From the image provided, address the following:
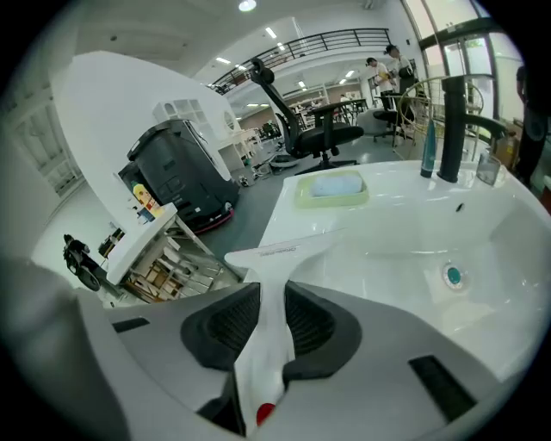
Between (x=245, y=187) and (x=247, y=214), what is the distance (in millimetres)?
682

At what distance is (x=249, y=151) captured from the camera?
3.430 m

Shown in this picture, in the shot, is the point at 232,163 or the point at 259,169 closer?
the point at 259,169

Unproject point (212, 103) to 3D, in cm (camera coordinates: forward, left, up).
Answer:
(247.8, 153.1, 291.3)

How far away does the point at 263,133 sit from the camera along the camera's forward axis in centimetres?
536.6

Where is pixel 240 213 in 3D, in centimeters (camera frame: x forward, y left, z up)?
(125.2, 31.4, 5.3)

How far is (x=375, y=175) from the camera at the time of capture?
196 mm

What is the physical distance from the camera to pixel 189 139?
36.30 inches

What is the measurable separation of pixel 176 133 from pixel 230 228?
3.040 feet

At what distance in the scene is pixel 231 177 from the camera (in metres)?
1.520

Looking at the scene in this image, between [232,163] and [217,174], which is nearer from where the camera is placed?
[217,174]

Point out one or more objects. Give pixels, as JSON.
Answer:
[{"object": "squeegee", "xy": [277, 252]}]

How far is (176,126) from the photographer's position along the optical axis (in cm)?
78.1

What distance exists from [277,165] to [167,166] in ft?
4.360

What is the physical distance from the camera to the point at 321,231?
0.154 m

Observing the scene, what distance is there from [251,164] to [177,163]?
1.984 metres

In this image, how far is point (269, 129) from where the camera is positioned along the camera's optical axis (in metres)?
5.211

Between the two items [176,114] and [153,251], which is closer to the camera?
[153,251]
